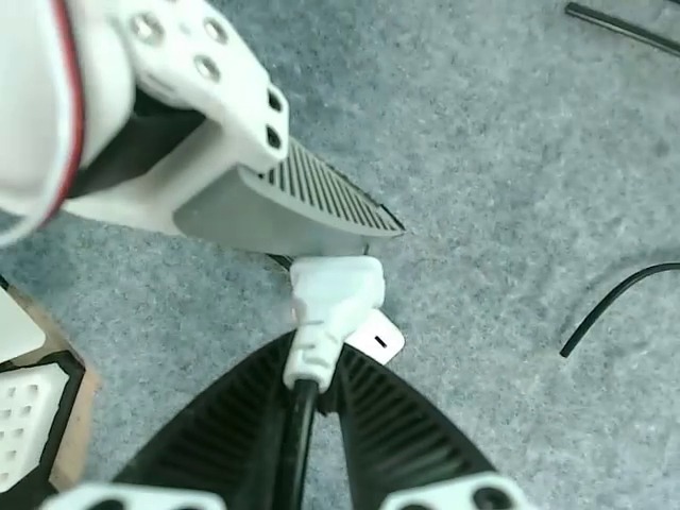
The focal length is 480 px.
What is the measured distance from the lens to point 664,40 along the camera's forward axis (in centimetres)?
23.0

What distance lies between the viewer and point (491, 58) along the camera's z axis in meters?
0.227

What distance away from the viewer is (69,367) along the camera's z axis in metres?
0.224

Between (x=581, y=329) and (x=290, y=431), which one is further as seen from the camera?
(x=581, y=329)

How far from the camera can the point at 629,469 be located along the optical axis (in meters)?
0.240

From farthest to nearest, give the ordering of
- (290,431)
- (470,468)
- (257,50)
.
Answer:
(257,50) > (290,431) > (470,468)

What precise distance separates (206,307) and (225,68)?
15.9 cm

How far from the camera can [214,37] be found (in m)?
0.087

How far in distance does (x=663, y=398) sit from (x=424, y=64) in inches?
7.98

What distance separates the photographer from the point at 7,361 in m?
0.220

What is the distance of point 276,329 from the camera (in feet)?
0.754

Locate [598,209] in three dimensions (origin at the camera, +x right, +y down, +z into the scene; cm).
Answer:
(11.9, -2.2, 23.3)

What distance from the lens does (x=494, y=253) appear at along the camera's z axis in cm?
23.1

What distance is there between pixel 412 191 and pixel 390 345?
7.3 cm

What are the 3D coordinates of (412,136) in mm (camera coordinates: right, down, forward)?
(29, -56, 227)

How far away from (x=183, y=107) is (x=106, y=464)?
0.696 ft

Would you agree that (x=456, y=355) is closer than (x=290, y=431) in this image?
No
